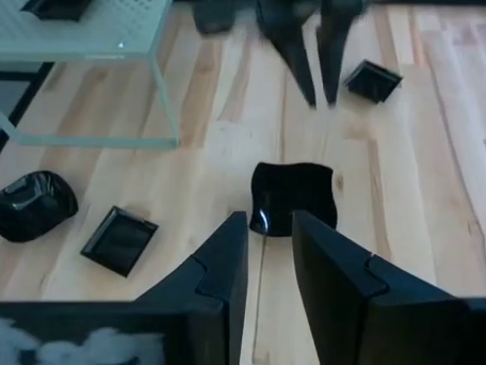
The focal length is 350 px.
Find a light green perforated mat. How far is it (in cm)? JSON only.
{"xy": [135, 6], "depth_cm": 36.5}
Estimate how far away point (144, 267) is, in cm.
36.6
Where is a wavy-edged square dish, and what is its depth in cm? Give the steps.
Location: (294, 199)
Endpoints: (252, 199), (333, 199)
Span in the image = 333 − 252 = 81 px
Actual span ≈ 8.7 cm
Depth = focal length × actual span ÷ span in the image = 350 × 8.7 ÷ 81 = 37.6 cm
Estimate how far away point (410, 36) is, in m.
0.546
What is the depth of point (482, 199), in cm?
38.6
